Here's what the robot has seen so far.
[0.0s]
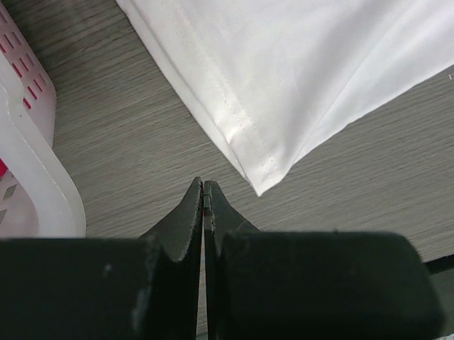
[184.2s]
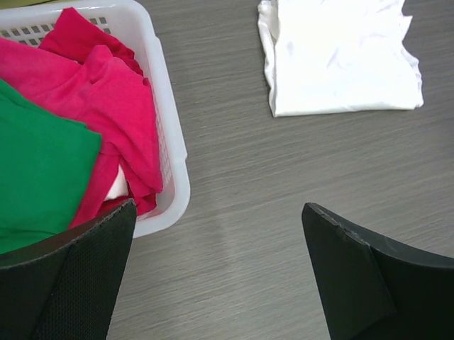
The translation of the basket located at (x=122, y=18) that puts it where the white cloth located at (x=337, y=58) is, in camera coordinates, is 28.3cm right, 0.8cm down and 9.4cm forward.
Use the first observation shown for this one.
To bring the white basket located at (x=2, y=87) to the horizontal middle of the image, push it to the right.
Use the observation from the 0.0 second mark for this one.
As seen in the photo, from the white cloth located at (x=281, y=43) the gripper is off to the left.
